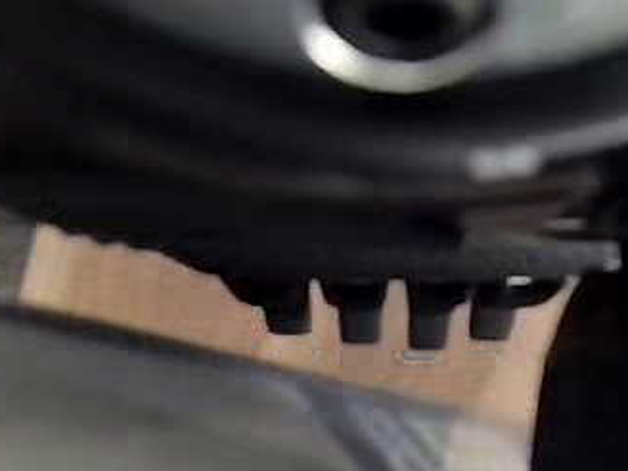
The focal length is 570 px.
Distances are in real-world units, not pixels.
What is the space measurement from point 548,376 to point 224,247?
0.04 metres

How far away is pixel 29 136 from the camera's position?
2.29 inches

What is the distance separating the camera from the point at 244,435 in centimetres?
8.0

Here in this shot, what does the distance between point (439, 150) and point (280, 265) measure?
0.03 metres

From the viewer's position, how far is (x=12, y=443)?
6.4 centimetres

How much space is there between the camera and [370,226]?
2.44 inches

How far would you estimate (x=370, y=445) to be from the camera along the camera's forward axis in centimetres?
8.7

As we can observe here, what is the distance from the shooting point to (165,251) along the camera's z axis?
0.250ft

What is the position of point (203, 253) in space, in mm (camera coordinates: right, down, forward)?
(-14, 3, 74)

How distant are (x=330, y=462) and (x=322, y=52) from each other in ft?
0.18

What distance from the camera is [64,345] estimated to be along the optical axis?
84 millimetres

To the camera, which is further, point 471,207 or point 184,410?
point 184,410

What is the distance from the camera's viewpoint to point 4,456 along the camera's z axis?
0.203 ft

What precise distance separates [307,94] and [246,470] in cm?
4.9

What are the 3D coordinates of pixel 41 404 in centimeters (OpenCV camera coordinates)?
(-3.0, 1.9, 6.5)

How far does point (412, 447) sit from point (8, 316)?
0.209 ft

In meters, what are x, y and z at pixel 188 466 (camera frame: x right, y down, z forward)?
(-0.016, 0.029, 0.070)

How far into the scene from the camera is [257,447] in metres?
0.08

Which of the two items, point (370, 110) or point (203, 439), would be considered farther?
point (203, 439)
